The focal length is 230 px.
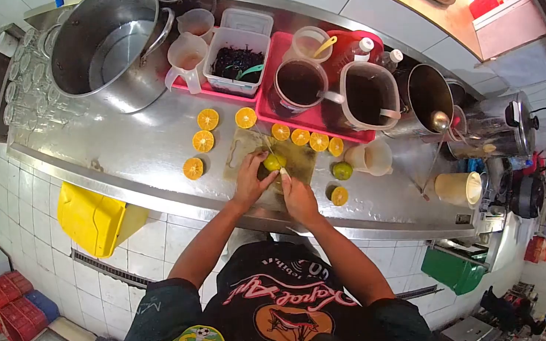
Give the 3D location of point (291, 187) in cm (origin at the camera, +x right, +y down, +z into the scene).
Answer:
(4.5, 4.3, 55.9)

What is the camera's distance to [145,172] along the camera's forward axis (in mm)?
580

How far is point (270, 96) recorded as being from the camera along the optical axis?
60.4 cm

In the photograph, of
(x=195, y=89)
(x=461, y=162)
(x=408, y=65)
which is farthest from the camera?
(x=461, y=162)

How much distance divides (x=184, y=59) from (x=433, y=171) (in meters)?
0.95

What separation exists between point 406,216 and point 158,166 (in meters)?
0.84

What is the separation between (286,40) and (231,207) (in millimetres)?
481

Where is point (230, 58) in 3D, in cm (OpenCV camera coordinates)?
(-11.8, -30.3, 55.7)

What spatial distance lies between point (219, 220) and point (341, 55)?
0.53m

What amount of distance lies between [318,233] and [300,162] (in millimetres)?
224

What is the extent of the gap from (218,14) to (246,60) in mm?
160

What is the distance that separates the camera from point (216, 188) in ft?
2.02

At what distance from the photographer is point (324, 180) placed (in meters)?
0.67

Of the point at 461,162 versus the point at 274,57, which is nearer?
the point at 274,57

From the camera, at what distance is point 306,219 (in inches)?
19.61

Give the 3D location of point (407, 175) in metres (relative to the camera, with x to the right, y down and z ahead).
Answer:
(0.484, 0.025, 0.714)

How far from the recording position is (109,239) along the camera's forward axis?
2.648ft

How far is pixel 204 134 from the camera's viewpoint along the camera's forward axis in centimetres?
58.1

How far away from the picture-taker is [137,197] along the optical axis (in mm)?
578

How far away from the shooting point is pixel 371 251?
1594 mm

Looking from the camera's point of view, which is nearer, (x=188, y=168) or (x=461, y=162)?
(x=188, y=168)

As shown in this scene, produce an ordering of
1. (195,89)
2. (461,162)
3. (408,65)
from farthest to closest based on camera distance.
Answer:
(461,162)
(408,65)
(195,89)
